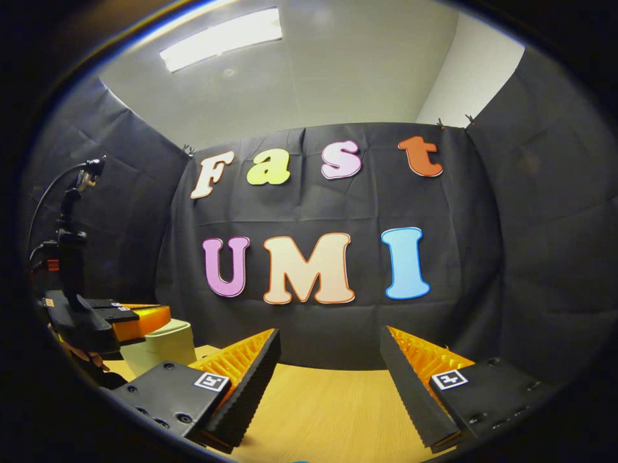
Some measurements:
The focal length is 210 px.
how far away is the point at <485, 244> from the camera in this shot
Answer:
Maybe 24.1 in.
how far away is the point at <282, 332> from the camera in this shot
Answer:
Maybe 29.4 in.
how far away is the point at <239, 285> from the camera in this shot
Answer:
Maybe 33.2 in.
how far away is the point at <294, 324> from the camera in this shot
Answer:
Maybe 29.2 in.
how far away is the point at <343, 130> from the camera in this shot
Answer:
Maybe 40.0 in.
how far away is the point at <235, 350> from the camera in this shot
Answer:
Maybe 4.4 in.
